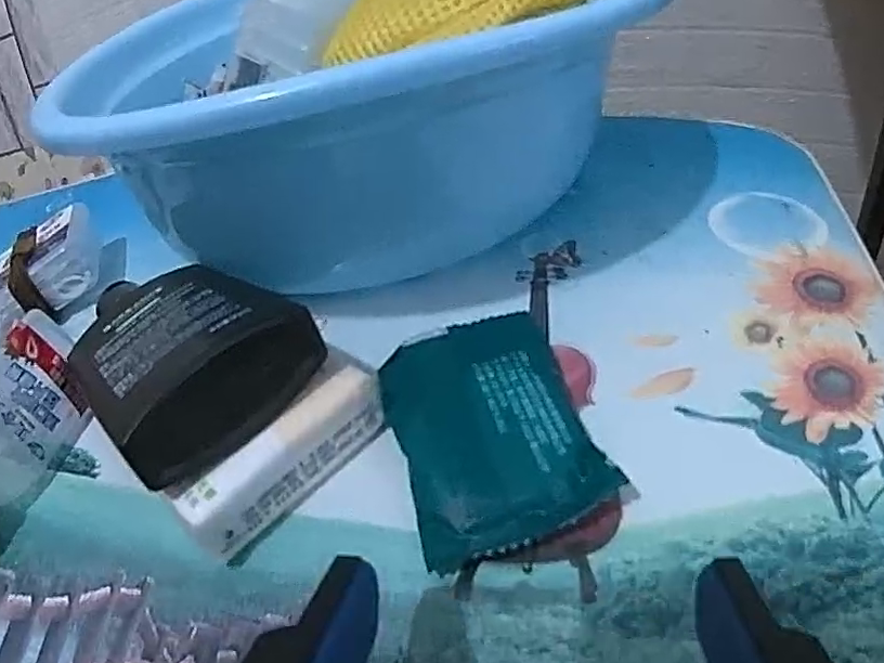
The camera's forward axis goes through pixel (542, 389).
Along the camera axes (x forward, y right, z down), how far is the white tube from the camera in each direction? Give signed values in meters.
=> (0.160, -0.064, 0.018)
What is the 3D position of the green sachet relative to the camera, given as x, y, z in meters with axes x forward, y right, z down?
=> (0.167, -0.009, 0.015)
